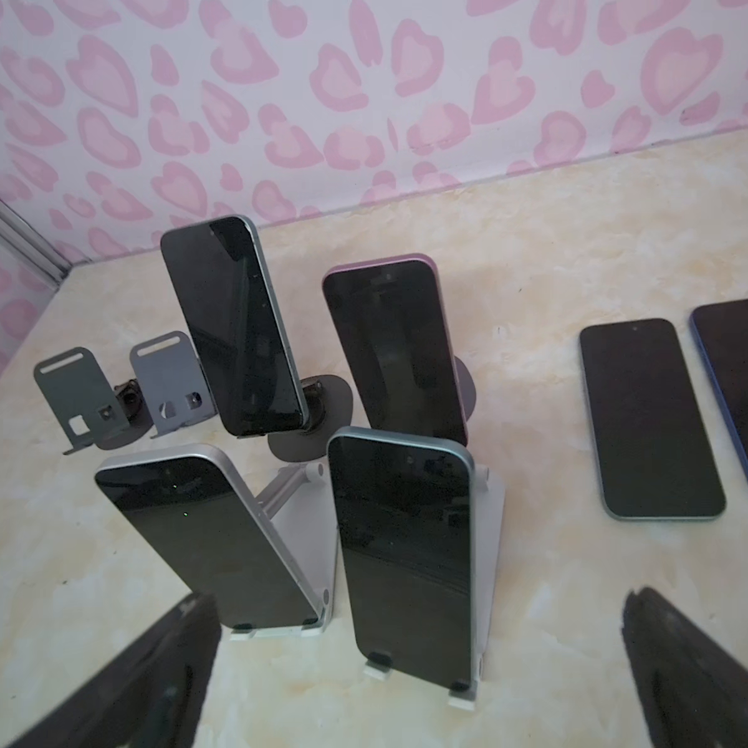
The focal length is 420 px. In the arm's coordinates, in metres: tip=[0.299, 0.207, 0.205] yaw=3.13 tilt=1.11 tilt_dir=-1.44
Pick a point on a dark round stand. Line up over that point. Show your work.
Dark round stand: at (328, 393)
Going straight down, the gripper lands at: (508, 666)
Error right in the image ≈ -0.138 m
Error up in the image ≈ 0.202 m
Image right, in the arm's axes = (cos(yaw), sin(yaw)) = (cos(3.13), sin(3.13)) = (-1.000, 0.012)
Image up, in the arm's axes = (-sin(yaw), cos(yaw)) = (-0.012, -1.000)
Move = error right · image right + error up · image up = -0.138 · (-1.000, 0.012) + 0.202 · (-0.012, -1.000) = (0.136, -0.204) m
New position = tip + move = (0.299, 0.207) + (0.136, -0.204) = (0.435, 0.003) m
Distance to move = √(0.136² + (-0.204)²) = 0.245 m
Lined up before the move (within 0.02 m)? 0.245 ≥ 0.02, so no
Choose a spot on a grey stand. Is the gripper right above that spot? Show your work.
Grey stand: at (166, 364)
Going straight down, the gripper lands at: (508, 666)
Error right in the image ≈ -0.279 m
Error up in the image ≈ 0.223 m
Image right, in the arm's axes = (cos(yaw), sin(yaw)) = (cos(3.13), sin(3.13)) = (-1.000, 0.012)
Image up, in the arm's axes = (-sin(yaw), cos(yaw)) = (-0.012, -1.000)
Move = error right · image right + error up · image up = -0.279 · (-1.000, 0.012) + 0.223 · (-0.012, -1.000) = (0.276, -0.226) m
New position = tip + move = (0.299, 0.207) + (0.276, -0.226) = (0.575, -0.019) m
Distance to move = √(0.276² + (-0.226)²) = 0.357 m
Lined up (within 0.02 m)? 0.357 ≥ 0.02, so no
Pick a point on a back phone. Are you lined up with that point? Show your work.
Back phone: at (656, 469)
Going straight down, the gripper lands at: (508, 666)
Error right in the image ≈ 0.111 m
Error up in the image ≈ 0.100 m
Image right, in the arm's axes = (cos(yaw), sin(yaw)) = (cos(3.13), sin(3.13)) = (-1.000, 0.012)
Image up, in the arm's axes = (-sin(yaw), cos(yaw)) = (-0.012, -1.000)
Move = error right · image right + error up · image up = 0.111 · (-1.000, 0.012) + 0.100 · (-0.012, -1.000) = (-0.112, -0.099) m
New position = tip + move = (0.299, 0.207) + (-0.112, -0.099) = (0.187, 0.108) m
Distance to move = √((-0.112)² + (-0.099)²) = 0.149 m
Lined up (within 0.02 m)? 0.149 ≥ 0.02, so no
